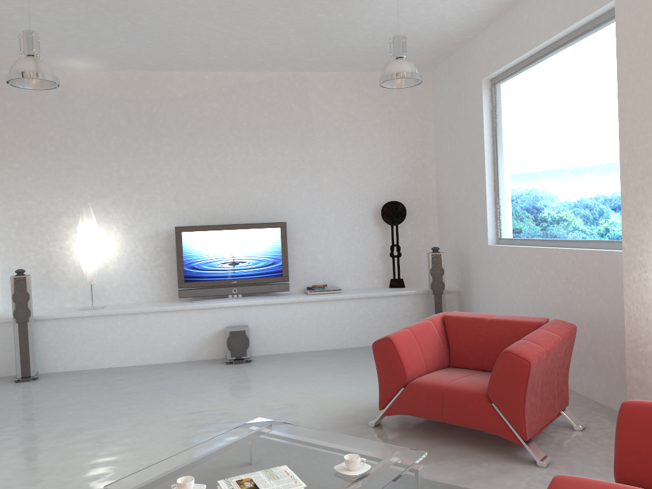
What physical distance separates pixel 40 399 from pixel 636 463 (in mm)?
4940

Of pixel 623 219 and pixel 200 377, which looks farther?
pixel 200 377

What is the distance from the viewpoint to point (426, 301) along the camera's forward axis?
703 centimetres

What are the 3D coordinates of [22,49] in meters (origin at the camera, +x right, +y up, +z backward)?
(-3.20, 2.06, -5.96)

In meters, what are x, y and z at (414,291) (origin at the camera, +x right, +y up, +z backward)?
(1.09, -0.58, -6.95)

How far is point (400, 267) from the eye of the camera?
24.9 ft

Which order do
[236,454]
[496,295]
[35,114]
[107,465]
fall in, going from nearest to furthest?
[236,454] → [107,465] → [496,295] → [35,114]

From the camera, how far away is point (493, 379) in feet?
11.4

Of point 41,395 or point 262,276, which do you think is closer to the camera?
point 41,395

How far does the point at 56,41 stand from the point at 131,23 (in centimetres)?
97

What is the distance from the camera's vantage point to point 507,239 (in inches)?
236

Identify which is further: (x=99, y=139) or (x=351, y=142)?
(x=351, y=142)

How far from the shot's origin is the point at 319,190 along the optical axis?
24.2 ft

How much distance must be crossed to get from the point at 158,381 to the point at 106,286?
1813 mm

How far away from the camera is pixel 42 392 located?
548cm

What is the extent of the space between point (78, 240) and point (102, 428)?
2902 mm

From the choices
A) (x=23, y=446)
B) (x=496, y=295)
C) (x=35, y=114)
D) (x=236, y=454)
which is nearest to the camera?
(x=236, y=454)

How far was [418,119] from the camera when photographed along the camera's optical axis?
24.9 feet

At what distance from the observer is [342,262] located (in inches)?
293

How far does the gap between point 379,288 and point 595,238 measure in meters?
3.20

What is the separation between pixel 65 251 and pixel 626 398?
610 cm

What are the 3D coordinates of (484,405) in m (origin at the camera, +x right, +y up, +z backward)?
(0.99, -1.01, -3.52)

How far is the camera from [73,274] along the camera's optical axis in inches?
271
